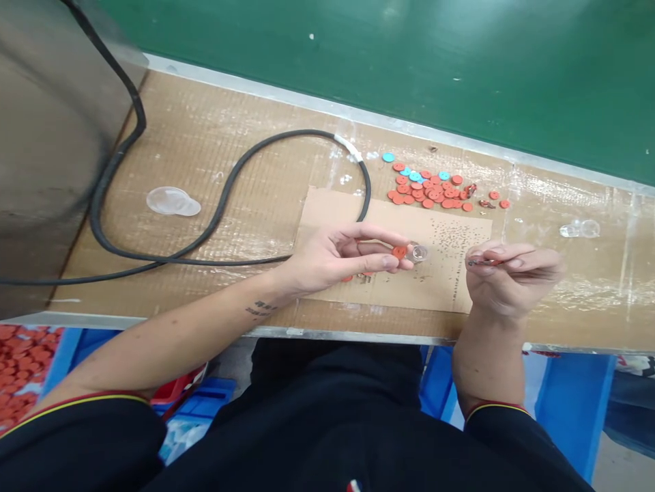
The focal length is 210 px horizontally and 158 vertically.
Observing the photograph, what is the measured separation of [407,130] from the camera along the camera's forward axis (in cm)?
31.1

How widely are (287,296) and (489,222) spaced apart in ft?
1.07

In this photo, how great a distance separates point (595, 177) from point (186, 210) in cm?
66.6

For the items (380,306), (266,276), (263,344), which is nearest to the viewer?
(266,276)

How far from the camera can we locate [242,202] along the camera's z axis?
0.964ft

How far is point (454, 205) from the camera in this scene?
11.79 inches

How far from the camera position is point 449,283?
0.29 m

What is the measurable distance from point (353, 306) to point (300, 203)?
0.20 m

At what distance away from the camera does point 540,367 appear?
1.694 ft

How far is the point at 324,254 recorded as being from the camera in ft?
0.63

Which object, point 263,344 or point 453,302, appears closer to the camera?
point 453,302

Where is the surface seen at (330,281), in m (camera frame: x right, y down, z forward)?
(0.004, 0.039, 0.179)

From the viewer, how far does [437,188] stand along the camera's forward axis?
298mm

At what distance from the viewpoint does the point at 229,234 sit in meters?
0.29

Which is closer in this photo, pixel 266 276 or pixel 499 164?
pixel 266 276

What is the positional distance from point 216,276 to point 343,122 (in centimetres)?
32.4

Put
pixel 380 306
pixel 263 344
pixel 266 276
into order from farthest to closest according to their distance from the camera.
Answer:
1. pixel 263 344
2. pixel 380 306
3. pixel 266 276

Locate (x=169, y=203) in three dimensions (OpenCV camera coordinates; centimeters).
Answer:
(-16.5, -6.0, 26.0)

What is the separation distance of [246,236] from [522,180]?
0.45 meters

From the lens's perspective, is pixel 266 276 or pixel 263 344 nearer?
pixel 266 276

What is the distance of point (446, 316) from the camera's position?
0.952ft

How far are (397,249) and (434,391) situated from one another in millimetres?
580

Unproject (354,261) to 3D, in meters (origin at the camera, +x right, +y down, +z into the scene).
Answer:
(0.023, 0.017, 0.173)
